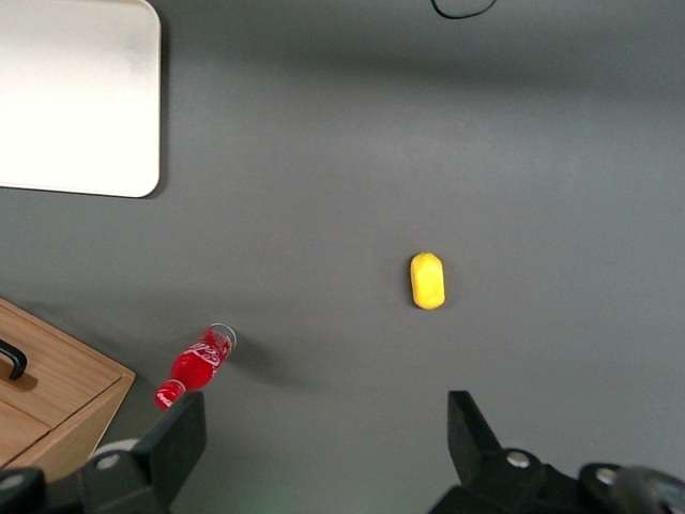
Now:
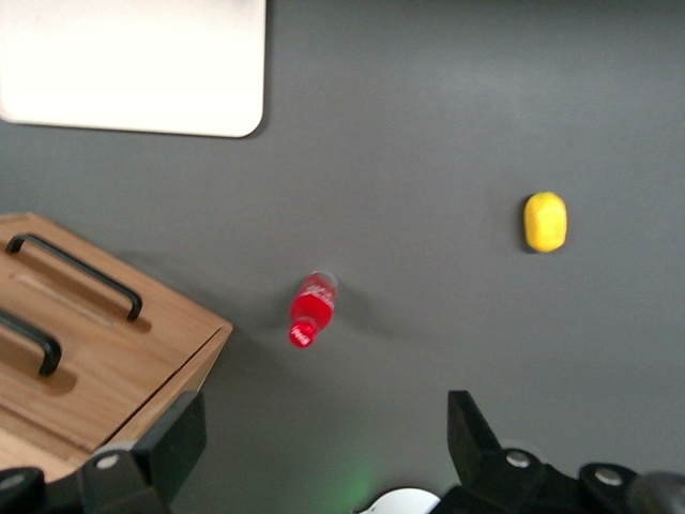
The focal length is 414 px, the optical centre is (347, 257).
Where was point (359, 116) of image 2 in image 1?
[251, 179]
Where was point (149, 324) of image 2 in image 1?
[34, 381]
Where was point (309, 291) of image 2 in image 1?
[191, 350]
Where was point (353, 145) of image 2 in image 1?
[247, 205]
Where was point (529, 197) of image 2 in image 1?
[413, 256]
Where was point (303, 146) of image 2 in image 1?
[200, 206]
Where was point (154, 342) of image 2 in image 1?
[34, 400]
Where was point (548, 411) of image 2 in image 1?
[443, 458]
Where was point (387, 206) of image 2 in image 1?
[281, 262]
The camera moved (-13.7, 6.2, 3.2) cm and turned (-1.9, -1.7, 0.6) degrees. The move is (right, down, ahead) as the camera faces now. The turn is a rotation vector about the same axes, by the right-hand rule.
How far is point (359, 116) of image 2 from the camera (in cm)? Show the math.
Same point in image 1: (251, 179)
Lens distortion: small
With the camera's turn undone = (251, 179) rotated by (1.9, 1.7, -0.6) degrees = (262, 166)
Parallax in x = 262 - 359 = -97 px
Pixels from centre = 262 - 347 = -85 px
Depth = (focal length * move right - pixels from centre * move ahead) / parallax = (414 * (-13.7) - (-85) * 3.2) / (-97) = (-5671.8 - (-272)) / (-97) = -5399.8 / (-97) = 55.7 cm
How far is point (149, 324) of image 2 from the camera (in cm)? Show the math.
Same point in image 1: (34, 381)
Lens distortion: small
With the camera's turn undone = (34, 381) rotated by (1.9, 1.7, -0.6) degrees = (57, 367)
Parallax in x = 57 - 149 = -92 px
Pixels from centre = 57 - 347 = -290 px
Depth = (focal length * move right - pixels from centre * move ahead) / parallax = (414 * (-13.7) - (-290) * 3.2) / (-92) = (-5671.8 - (-928)) / (-92) = -4743.8 / (-92) = 51.6 cm
